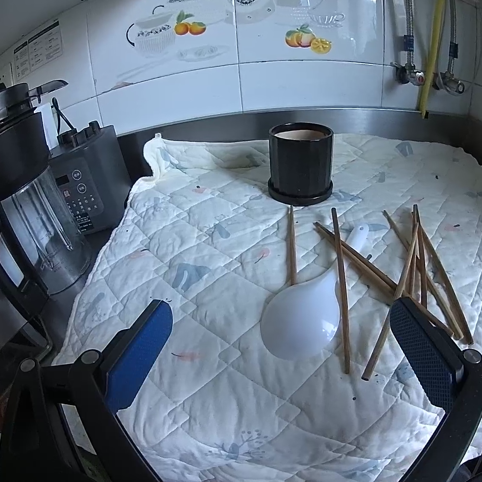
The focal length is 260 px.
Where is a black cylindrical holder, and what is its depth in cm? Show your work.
Position in the image: (299, 180)
Edges: (270, 164), (331, 164)
Span in the image = 331 - 270 = 61 px
Physical span ≈ 9.6 cm
Distance from the camera = focal length × physical span / span in the image = 260 × 9.6 / 61 = 40.9 cm
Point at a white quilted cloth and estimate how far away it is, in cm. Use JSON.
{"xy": [218, 409], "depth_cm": 17.6}
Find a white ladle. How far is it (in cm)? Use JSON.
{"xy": [299, 321], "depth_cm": 24.5}
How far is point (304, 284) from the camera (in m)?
0.274
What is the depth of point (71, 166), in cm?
30.8
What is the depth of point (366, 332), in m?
0.231
